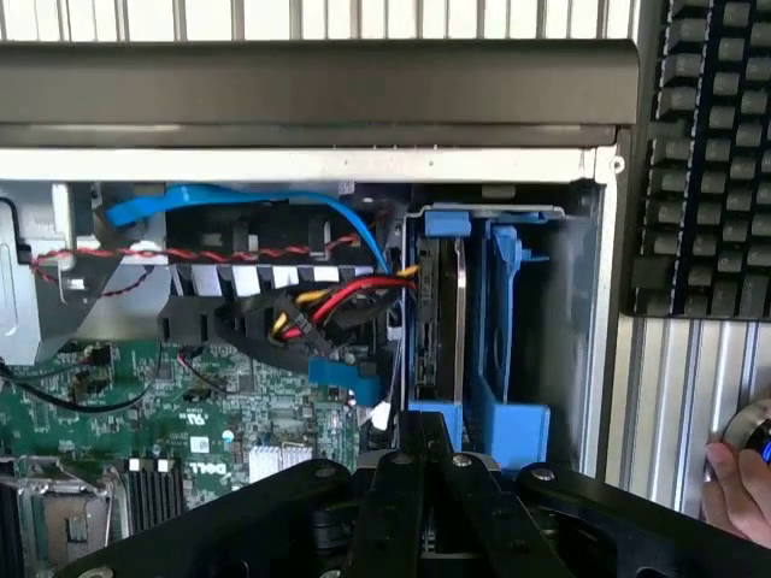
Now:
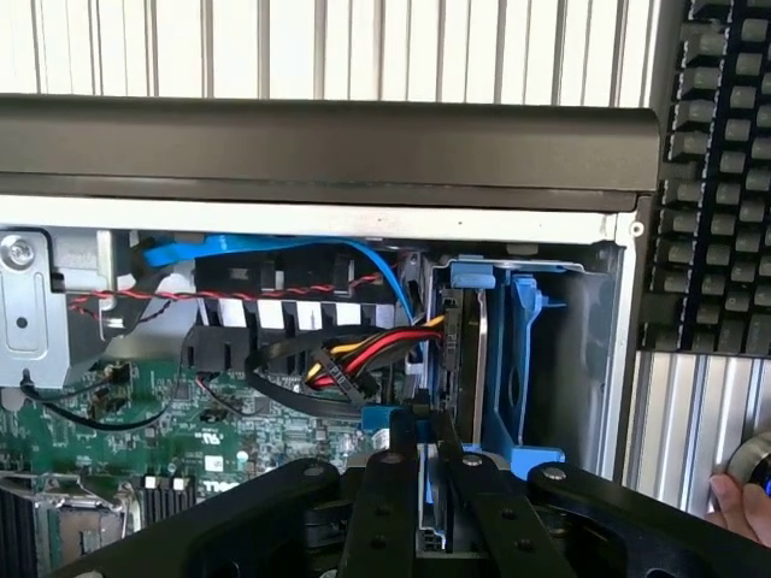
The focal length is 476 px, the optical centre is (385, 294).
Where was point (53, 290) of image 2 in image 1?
[20, 262]
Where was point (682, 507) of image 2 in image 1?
[678, 483]
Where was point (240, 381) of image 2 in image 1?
[223, 359]
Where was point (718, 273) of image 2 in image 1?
[709, 233]
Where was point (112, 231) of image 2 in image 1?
[69, 186]
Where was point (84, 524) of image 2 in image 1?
[69, 510]
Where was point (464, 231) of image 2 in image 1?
[435, 172]
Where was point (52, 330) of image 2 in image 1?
[21, 305]
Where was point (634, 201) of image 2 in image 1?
[613, 135]
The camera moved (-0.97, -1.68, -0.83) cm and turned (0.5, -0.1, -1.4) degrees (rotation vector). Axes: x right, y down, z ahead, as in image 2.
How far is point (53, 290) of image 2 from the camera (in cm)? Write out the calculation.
Match in image 1: (20, 262)
Lens distortion: small
Corrected for the turn = (20, 262) rotated by (-0.5, 0.1, 1.4) degrees = (22, 257)
Shift in y = 257 - 290 = -33 px
Pixels from centre = 257 - 294 = -37 px
Depth = (focal length * move down - pixels from centre * move ahead) / shift = (476 * (-1.68) - (-37) * (-0.83)) / (-33) = (-799.68 - 30.71) / (-33) = -830.39 / (-33) = 25.2 cm
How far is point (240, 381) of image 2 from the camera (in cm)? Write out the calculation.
Match in image 1: (223, 359)
Lens distortion: small
Corrected for the turn = (223, 359) rotated by (-0.5, 0.1, 1.4) degrees = (222, 359)
Shift in y = 359 - 381 = -22 px
Pixels from centre = 359 - 294 = 65 px
Depth = (focal length * move down - pixels from centre * move ahead) / shift = (476 * (-1.68) - 65 * (-0.83)) / (-22) = (-799.68 - (-53.95)) / (-22) = -745.73 / (-22) = 33.9 cm
